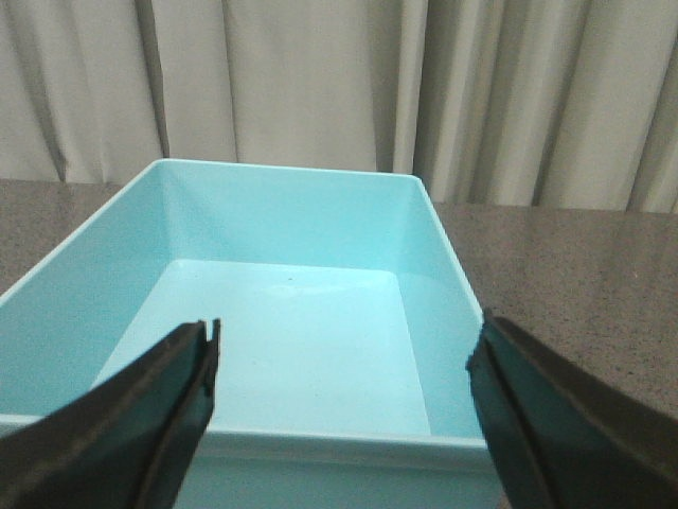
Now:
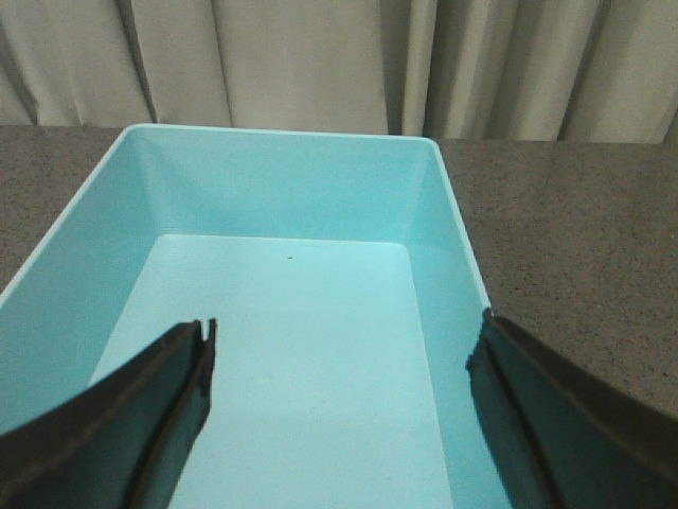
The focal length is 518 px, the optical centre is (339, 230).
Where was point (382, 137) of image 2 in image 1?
[374, 174]
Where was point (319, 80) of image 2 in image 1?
[318, 145]
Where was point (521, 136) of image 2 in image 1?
[499, 201]
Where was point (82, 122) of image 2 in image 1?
[105, 180]
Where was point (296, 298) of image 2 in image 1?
[294, 310]
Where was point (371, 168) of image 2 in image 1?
[363, 200]
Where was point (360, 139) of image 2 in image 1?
[354, 174]
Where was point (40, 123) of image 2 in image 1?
[68, 180]
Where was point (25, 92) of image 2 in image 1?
[58, 153]
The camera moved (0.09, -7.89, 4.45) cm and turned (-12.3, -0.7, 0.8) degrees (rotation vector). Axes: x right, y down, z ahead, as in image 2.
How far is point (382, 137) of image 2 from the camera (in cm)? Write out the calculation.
Match in image 1: (374, 174)
Lens distortion: small
With the camera's turn undone = (374, 174) rotated by (12.3, 0.7, -0.8) degrees = (381, 56)
Shift in y = 56 - 137 = -81 px
Pixels from centre = 56 - 230 = -174 px
Depth = (focal length × move down - pixels from centre × move ahead) / shift = (518 × (-7.89) - (-174) × 4.45) / (-81) = (-4087.02 - (-774.3)) / (-81) = -3312.72 / (-81) = 40.9 cm
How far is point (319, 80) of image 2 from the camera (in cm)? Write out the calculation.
Match in image 1: (318, 145)
Lens distortion: small
With the camera's turn undone = (318, 145) rotated by (12.3, 0.7, -0.8) degrees = (321, 25)
Shift in y = 25 - 80 = -55 px
Pixels from centre = 25 - 230 = -205 px
Depth = (focal length × move down - pixels from centre × move ahead) / shift = (518 × (-7.89) - (-205) × 4.45) / (-55) = (-4087.02 - (-912.25)) / (-55) = -3174.77 / (-55) = 57.7 cm
